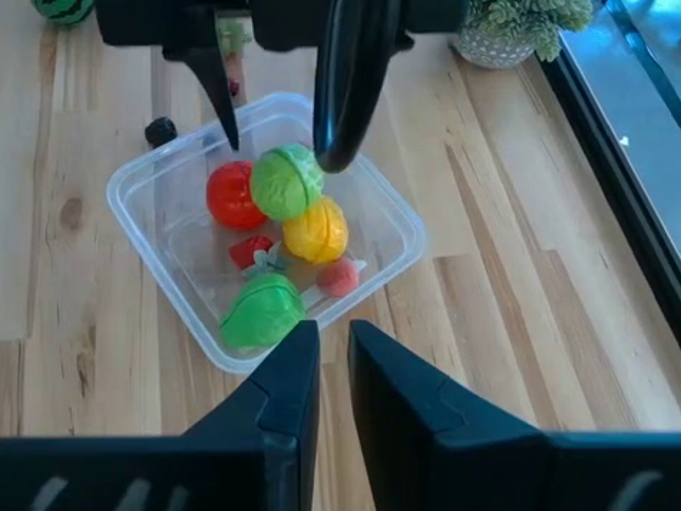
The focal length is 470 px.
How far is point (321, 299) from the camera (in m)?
0.361
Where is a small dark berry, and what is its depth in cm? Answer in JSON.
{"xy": [161, 131], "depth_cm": 40.2}
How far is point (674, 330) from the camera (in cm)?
37.8
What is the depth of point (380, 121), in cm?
44.3
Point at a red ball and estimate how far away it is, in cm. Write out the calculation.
Location: (237, 214)
Opposite edges: (224, 166), (241, 228)
Size in pixels = √((241 − 224)² + (228 − 166)²) = 64 px
Physical size ≈ 4.8 cm
Depth = focal length × physical size / size in pixels = 470 × 4.8 / 64 = 35.2 cm
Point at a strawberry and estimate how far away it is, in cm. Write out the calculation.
Location: (244, 250)
Opposite edges: (232, 260), (270, 241)
Size in pixels = √((270 − 232)² + (260 − 241)²) = 42 px
Physical size ≈ 3.2 cm
Depth = focal length × physical size / size in pixels = 470 × 3.2 / 42 = 35.8 cm
